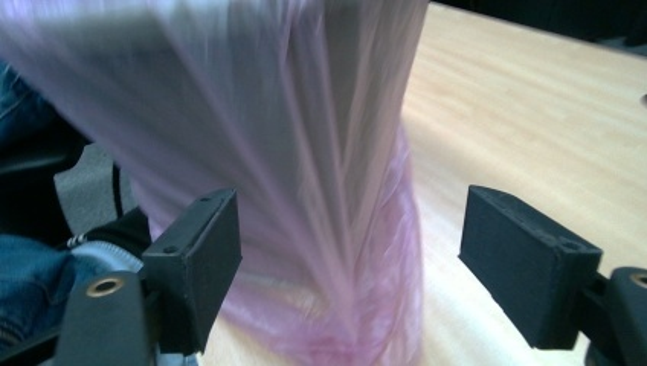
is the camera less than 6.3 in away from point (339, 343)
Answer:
No
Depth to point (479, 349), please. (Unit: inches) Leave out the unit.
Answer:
8
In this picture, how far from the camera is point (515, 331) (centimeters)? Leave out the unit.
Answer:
21
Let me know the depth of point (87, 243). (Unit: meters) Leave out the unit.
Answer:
0.38
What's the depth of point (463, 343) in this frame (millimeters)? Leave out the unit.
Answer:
204
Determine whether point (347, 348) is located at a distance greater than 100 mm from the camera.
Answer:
Yes
